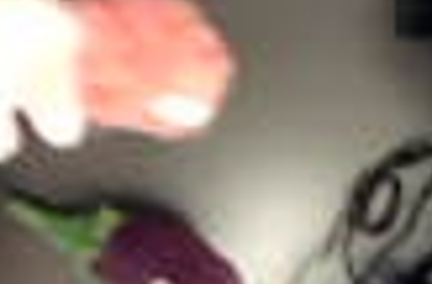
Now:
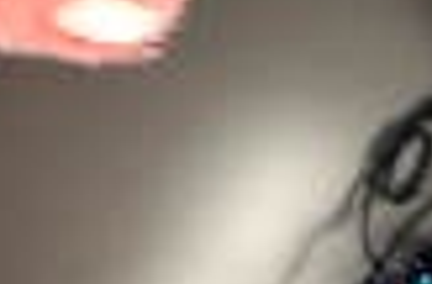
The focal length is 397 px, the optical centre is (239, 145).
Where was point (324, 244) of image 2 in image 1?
[314, 271]
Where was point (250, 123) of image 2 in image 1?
[256, 173]
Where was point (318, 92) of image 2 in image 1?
[307, 149]
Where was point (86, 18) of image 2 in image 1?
[166, 108]
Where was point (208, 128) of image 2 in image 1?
[226, 177]
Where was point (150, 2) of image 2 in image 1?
[204, 101]
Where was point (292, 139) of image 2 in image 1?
[287, 185]
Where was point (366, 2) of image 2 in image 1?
[342, 80]
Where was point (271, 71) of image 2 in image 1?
[272, 134]
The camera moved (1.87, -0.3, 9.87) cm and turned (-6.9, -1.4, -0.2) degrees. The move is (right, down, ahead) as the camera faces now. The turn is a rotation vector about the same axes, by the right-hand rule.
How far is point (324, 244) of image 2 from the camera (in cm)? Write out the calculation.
In image 1: (314, 271)
Lens distortion: too large to triangulate
Depth by eye ≈ 38.6 cm
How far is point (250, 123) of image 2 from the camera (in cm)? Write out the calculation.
In image 1: (256, 173)
Lens distortion: small
With the camera's turn undone = (256, 173) rotated by (6.9, 1.4, 0.2) degrees = (266, 125)
Disparity in x = 266 − 250 = 16 px
Pixels from centre = 266 − 239 = 27 px
Depth = (focal length × move right − pixels from centre × move ahead) ÷ disparity = (397 × 1.87 − 27 × 9.87) ÷ 16 = (742.39 − 266.49) ÷ 16 = 475.9 ÷ 16 = 29.7 cm
